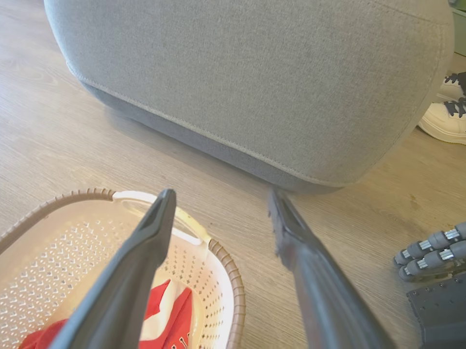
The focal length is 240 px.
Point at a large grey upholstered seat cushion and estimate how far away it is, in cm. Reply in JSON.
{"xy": [250, 82], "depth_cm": 28.5}
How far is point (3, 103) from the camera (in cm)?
52.2
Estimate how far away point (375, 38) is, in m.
0.217
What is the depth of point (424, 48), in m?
0.218
